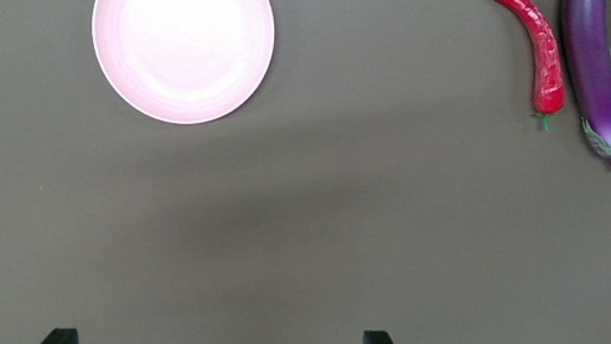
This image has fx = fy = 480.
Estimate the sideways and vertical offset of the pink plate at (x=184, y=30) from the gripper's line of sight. left 2.7 inches, then up 6.8 inches
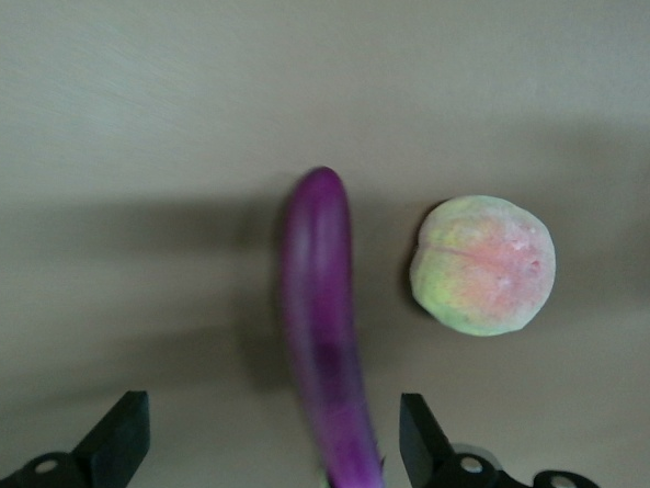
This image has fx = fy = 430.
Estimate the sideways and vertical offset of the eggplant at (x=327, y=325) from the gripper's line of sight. right 0.9 inches, then up 0.4 inches
